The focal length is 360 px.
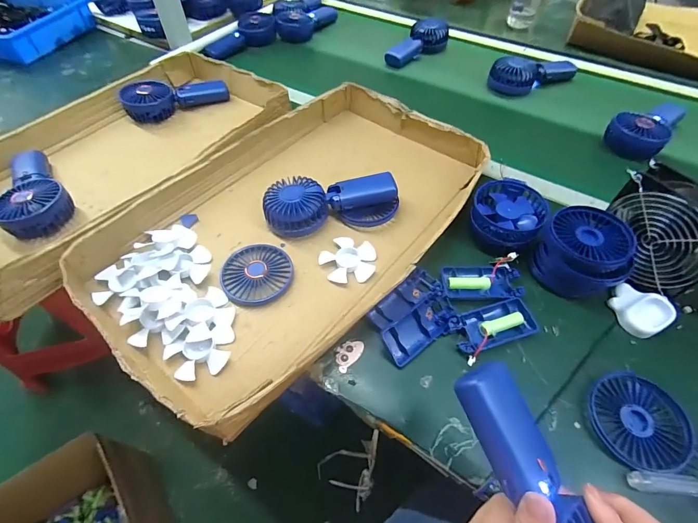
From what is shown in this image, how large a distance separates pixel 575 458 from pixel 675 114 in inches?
24.68

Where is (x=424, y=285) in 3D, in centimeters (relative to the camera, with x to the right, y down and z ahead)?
(9.3, 2.9, 44.7)

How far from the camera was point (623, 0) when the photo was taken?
748mm

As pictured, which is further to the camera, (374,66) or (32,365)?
(32,365)

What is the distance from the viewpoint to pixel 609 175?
0.547m

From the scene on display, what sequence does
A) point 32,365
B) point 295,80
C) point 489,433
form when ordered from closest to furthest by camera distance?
1. point 489,433
2. point 295,80
3. point 32,365

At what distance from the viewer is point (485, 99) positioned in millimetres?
717

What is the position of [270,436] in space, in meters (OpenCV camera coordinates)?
(-0.220, 0.488, 1.015)

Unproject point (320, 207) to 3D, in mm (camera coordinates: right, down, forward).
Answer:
(-38, -72, 483)

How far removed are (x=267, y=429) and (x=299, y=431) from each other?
9.2 cm

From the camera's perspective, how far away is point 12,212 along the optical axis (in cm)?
47.1

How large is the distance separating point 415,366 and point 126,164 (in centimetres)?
57.7

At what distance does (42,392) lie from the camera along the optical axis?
1.093 meters

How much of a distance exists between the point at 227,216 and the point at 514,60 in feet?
2.027

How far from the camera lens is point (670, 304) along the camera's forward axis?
416 millimetres

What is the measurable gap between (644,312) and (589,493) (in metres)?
0.262

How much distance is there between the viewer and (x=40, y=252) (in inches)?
16.47

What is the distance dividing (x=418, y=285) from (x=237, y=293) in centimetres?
21.8

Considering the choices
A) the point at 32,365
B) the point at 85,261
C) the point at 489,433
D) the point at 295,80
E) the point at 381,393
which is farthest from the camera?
the point at 32,365

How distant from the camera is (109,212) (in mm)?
462

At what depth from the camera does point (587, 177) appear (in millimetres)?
560

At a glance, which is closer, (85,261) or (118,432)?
(85,261)

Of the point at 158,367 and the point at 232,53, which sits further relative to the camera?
the point at 232,53
